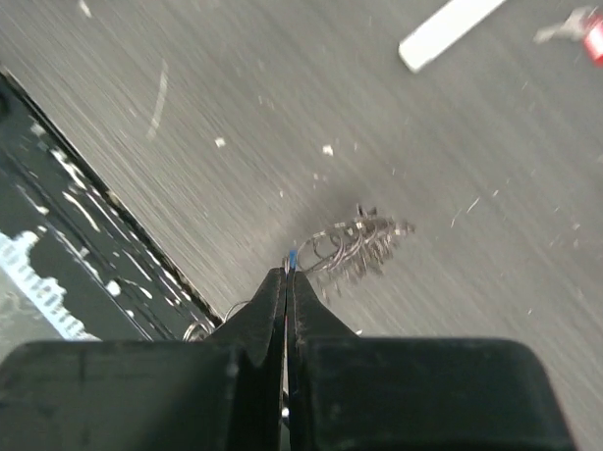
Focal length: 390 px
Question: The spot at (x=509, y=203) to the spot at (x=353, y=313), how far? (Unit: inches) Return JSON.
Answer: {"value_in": 7.4}

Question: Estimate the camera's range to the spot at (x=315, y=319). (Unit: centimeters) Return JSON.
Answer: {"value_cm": 9.3}

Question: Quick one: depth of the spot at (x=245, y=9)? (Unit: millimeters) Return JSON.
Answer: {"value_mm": 376}

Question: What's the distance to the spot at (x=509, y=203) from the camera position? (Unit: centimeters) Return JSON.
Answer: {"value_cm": 38.4}

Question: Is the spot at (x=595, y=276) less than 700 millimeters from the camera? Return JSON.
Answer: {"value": true}

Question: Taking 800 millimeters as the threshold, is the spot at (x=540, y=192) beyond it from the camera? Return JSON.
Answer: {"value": false}

